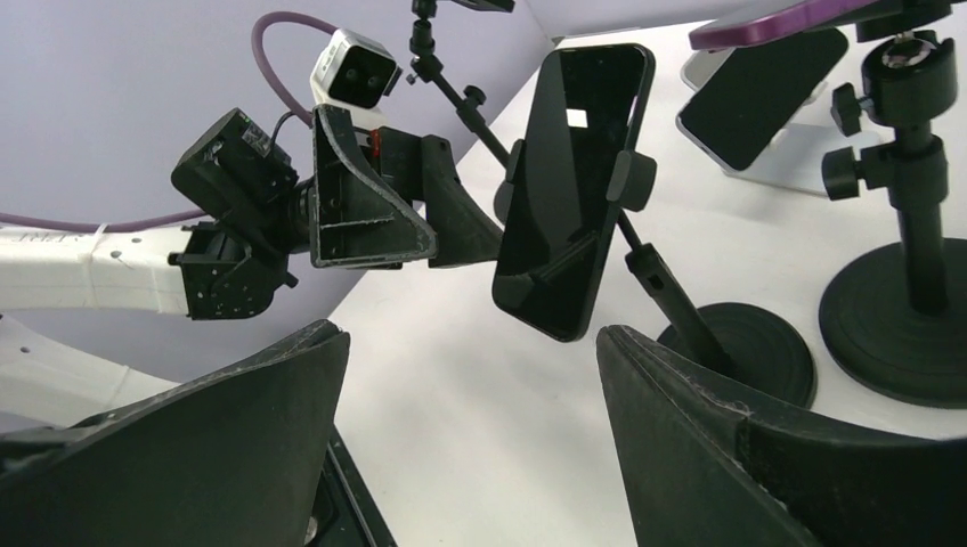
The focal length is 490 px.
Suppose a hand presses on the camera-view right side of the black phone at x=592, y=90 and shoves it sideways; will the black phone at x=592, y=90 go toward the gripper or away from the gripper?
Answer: toward the gripper
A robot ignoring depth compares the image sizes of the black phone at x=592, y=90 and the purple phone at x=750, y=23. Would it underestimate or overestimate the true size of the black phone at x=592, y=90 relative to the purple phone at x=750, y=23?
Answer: underestimate
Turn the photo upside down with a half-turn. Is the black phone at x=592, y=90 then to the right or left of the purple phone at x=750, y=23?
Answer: right
